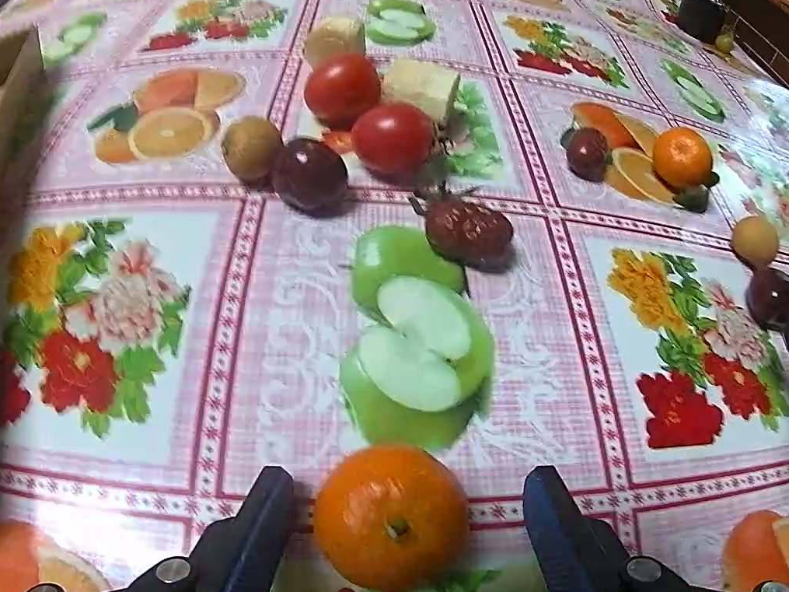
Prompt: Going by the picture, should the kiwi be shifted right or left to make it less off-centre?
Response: Right

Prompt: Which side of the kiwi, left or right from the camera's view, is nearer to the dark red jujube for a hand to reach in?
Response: Right

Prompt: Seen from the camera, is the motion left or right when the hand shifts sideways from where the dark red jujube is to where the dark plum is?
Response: Left

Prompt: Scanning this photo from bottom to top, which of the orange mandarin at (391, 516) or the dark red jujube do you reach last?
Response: The dark red jujube

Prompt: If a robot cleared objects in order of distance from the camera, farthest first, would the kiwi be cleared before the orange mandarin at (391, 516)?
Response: Yes

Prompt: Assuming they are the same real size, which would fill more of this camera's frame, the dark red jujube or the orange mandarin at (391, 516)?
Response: The orange mandarin

